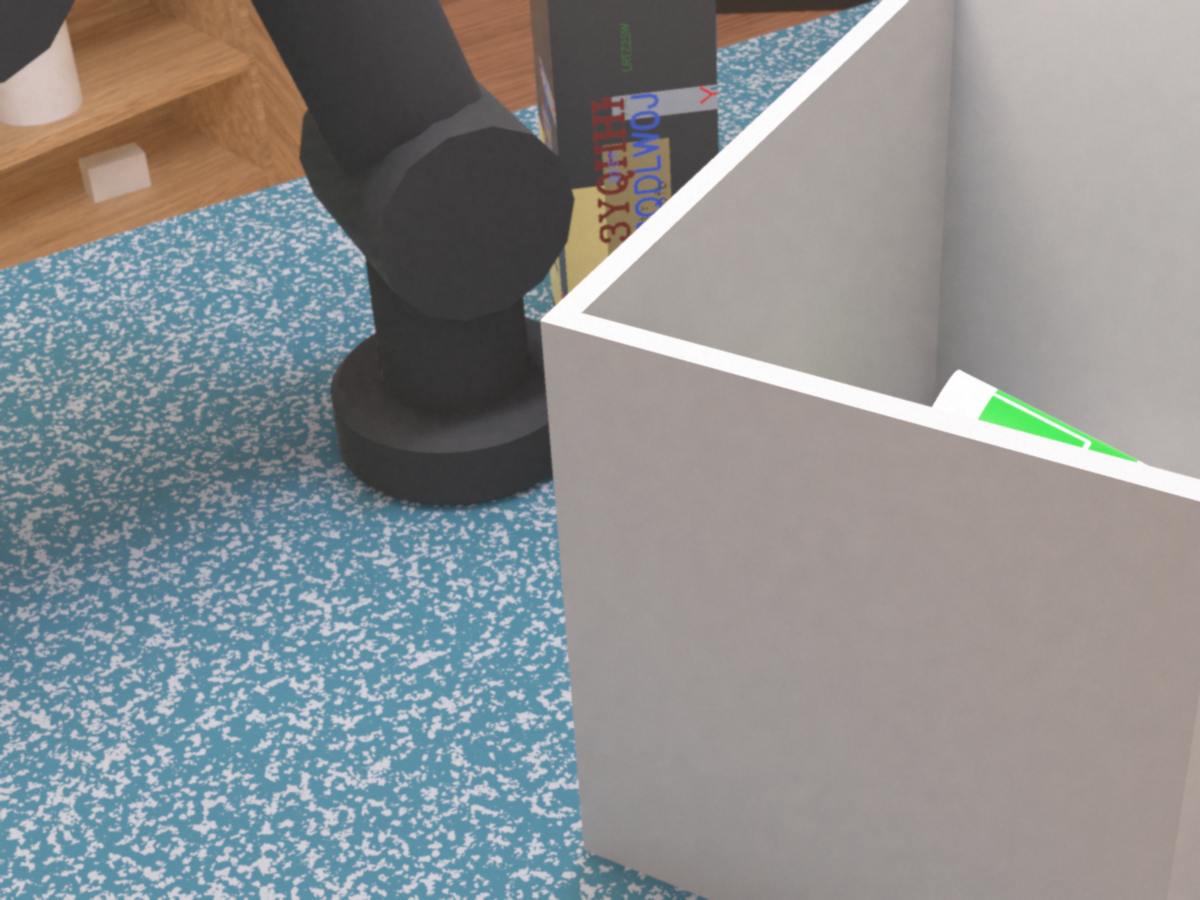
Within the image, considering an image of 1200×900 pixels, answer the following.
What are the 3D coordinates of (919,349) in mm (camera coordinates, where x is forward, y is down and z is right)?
(882, -43, 135)

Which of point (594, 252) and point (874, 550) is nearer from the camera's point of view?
point (874, 550)

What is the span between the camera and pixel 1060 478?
53.6 cm

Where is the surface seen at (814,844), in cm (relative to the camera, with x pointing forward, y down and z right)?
(66.5, 12.6, 6.8)

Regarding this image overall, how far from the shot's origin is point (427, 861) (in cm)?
72.9

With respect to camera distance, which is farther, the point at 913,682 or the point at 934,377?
the point at 934,377

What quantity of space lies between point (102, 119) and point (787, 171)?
1484mm

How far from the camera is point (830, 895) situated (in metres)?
0.67

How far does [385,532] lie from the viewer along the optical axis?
882 millimetres

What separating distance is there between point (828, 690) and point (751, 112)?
61.3 cm

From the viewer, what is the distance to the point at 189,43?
218.3 cm

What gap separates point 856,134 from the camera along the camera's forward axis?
2.476 feet

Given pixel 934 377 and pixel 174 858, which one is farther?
pixel 934 377

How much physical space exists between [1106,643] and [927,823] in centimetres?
10.3

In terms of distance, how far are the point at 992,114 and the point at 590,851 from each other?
33.1cm

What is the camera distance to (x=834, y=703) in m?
0.62

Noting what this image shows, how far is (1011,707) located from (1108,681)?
3.4cm

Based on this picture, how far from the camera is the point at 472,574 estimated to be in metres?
0.86

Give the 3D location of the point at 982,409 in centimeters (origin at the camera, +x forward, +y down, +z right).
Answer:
(70.9, -1.4, 13.0)

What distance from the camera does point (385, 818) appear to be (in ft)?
2.45

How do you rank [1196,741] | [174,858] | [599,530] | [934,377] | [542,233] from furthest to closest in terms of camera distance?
[934,377] → [542,233] → [174,858] → [599,530] → [1196,741]

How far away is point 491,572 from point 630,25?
0.23 metres

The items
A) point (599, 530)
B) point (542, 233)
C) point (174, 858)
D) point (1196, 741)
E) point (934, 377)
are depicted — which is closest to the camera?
point (1196, 741)
